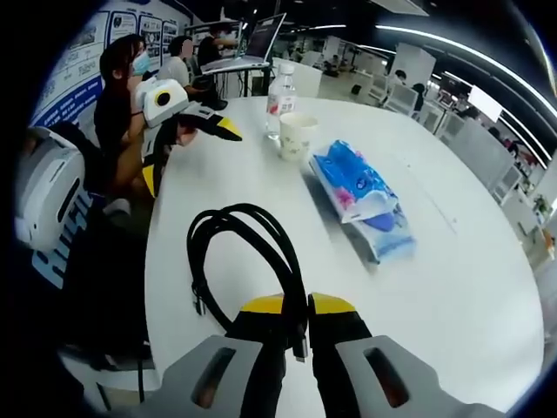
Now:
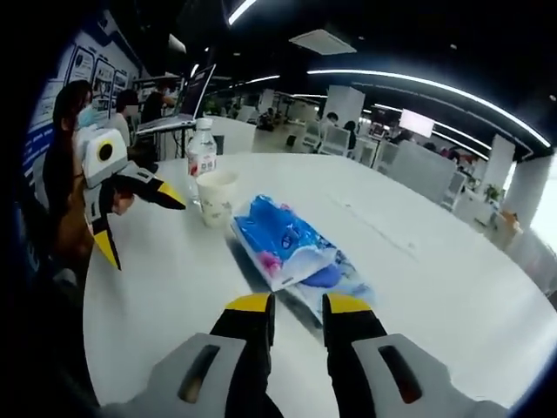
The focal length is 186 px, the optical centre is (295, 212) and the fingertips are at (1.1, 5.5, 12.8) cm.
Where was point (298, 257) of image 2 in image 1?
[370, 198]
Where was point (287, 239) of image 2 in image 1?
[362, 181]
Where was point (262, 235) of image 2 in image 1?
[338, 174]
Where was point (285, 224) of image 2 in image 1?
[359, 168]
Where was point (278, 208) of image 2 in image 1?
[353, 153]
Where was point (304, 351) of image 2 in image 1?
[354, 279]
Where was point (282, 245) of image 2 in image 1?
[357, 185]
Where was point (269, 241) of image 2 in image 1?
[345, 180]
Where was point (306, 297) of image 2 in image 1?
[367, 234]
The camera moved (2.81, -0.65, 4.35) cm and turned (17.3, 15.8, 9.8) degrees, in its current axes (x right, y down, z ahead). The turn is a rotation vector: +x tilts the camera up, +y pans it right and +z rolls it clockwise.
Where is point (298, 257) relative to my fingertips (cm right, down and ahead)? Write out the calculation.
Match in image 1: (370, 198)
Lens distortion: too large to triangulate
Depth: about 19.1 cm
Right of the camera = (x - centre x) * depth / focal length = (298 - 295) * 19.1 / 186 = 0.3 cm
Down from the camera = (y - centre y) * depth / focal length = (257 - 212) * 19.1 / 186 = 4.6 cm
Offset = (right, down, depth) - fingertips = (0.3, 4.6, 19.1) - (1.1, 5.5, 12.8) = (-0.8, -0.9, 6.3) cm
Would closing now pinch that exact spot? no
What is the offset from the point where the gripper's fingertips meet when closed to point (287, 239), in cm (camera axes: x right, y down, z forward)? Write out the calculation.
Match in image 1: (362, 181)
Lens distortion: too large to triangulate
Depth: about 21.1 cm
Right of the camera = (x - centre x) * depth / focal length = (287 - 295) * 21.1 / 186 = -0.9 cm
Down from the camera = (y - centre y) * depth / focal length = (239 - 212) * 21.1 / 186 = 3.1 cm
Offset = (right, down, depth) - fingertips = (-0.9, 3.1, 21.1) - (1.1, 5.5, 12.8) = (-2.0, -2.4, 8.3) cm
Would closing now pinch that exact spot? no
